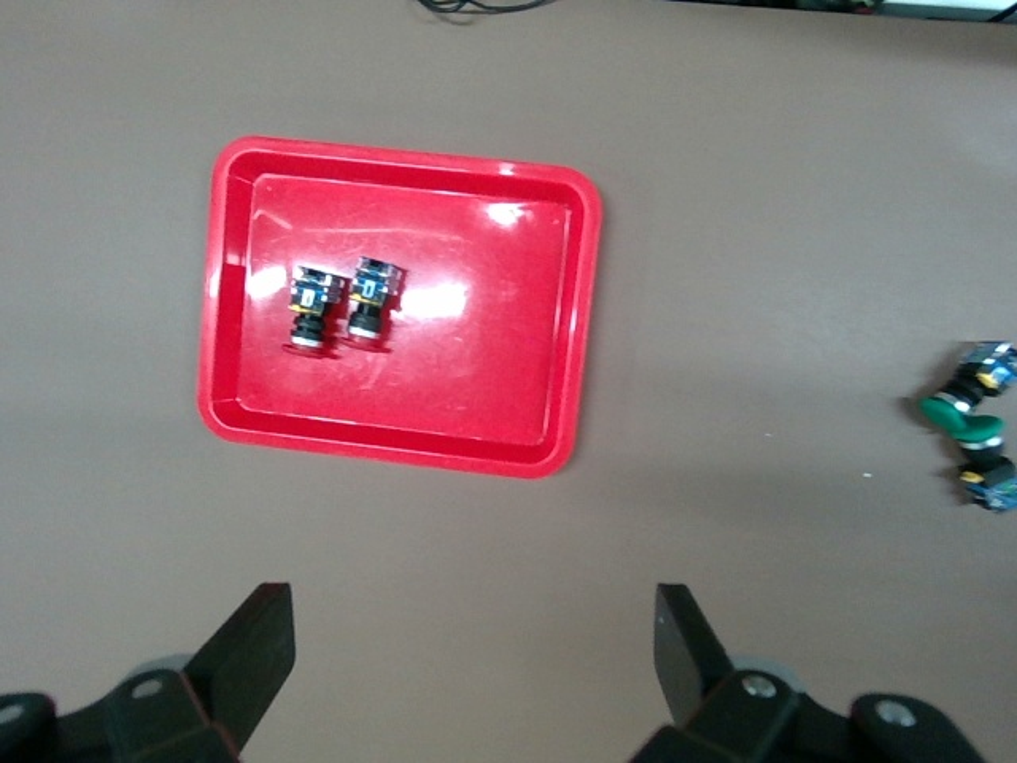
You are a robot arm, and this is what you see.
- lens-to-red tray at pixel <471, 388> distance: 0.558 m.
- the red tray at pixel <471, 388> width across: 0.333 m.
